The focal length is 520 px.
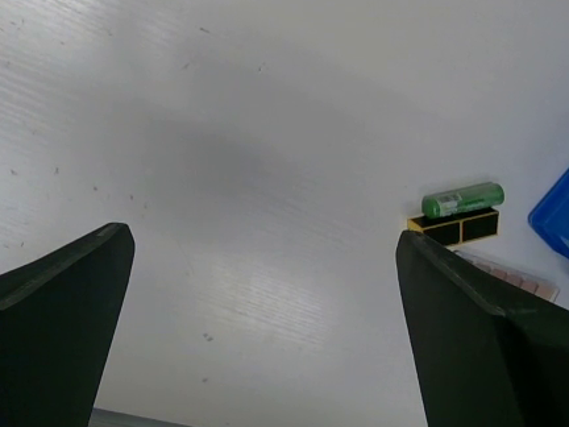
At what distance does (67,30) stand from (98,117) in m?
0.06

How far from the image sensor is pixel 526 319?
8.5 centimetres

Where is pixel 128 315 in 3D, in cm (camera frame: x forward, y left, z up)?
(39.1, 11.7, -7.6)

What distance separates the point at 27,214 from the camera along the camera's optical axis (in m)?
0.34

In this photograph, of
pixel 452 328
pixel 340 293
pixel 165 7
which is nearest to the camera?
pixel 452 328

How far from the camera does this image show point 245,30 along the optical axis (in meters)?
0.34

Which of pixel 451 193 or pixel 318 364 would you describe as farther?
pixel 318 364

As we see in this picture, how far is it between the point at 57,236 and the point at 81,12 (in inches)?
5.90

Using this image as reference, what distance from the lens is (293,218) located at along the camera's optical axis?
40.1cm

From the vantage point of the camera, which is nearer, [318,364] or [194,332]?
[194,332]

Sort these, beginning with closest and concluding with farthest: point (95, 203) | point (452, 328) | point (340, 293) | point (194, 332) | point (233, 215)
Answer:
point (452, 328)
point (95, 203)
point (233, 215)
point (194, 332)
point (340, 293)

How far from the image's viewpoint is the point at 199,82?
1.133ft

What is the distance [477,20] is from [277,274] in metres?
0.25

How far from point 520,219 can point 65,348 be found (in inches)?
17.54

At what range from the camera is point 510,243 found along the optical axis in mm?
473

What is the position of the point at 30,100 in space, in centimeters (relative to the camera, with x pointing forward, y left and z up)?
(32.0, 16.0, 7.1)

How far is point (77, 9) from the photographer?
1.015ft

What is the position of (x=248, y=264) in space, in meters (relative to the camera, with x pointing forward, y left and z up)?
(0.404, 0.028, -0.039)

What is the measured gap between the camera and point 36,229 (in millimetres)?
349

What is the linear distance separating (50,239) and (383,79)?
26.5 cm

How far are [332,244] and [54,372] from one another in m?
0.33

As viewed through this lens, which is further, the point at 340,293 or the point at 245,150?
the point at 340,293

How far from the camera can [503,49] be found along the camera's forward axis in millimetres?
403
